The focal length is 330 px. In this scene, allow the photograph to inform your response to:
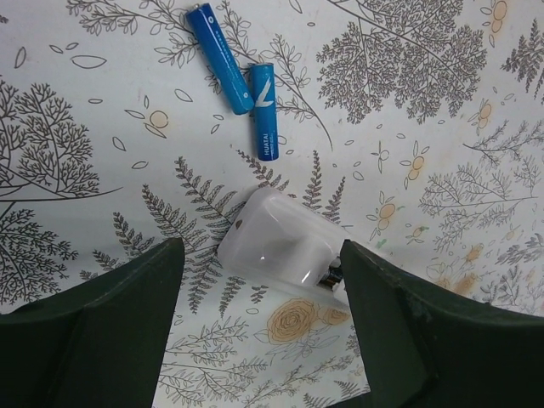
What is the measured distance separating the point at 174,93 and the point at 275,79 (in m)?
0.046

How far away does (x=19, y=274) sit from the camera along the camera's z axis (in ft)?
0.466

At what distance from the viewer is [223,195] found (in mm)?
167

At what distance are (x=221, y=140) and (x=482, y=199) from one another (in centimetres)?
22.4

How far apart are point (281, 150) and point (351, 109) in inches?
1.75

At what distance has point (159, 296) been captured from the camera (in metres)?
0.117

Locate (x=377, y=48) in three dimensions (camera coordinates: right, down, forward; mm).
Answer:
(57, -81, 168)

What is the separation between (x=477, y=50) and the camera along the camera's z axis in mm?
196

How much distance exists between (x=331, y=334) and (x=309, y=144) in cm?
15.5

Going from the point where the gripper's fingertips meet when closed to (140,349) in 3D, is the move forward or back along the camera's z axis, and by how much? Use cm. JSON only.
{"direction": "back", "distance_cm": 4.9}

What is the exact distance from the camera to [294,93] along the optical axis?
159 mm

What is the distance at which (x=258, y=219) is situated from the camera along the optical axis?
161 millimetres

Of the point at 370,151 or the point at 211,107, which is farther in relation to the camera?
the point at 370,151

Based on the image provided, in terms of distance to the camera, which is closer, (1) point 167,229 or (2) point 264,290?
(1) point 167,229

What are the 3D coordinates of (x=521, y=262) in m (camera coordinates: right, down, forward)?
(0.267, 0.057, 0.343)

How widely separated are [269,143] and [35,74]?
9.3 cm

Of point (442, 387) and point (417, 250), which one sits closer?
point (442, 387)

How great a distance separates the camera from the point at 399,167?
210 mm

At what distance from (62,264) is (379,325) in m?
0.134

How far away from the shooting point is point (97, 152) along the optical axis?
0.442 feet

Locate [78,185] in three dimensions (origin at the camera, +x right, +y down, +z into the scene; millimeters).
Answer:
(-77, -9, 137)

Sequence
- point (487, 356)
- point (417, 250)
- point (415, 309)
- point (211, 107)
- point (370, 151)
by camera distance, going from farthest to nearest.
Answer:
1. point (417, 250)
2. point (370, 151)
3. point (211, 107)
4. point (415, 309)
5. point (487, 356)

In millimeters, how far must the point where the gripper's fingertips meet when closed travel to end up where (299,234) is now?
30

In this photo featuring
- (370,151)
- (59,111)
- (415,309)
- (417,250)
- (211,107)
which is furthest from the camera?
(417,250)

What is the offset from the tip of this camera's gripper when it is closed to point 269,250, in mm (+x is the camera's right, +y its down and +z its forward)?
(3, 4, 19)

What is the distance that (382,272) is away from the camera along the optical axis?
0.101 meters

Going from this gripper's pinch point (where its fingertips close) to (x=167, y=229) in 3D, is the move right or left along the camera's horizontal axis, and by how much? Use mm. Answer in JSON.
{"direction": "left", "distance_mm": 46}
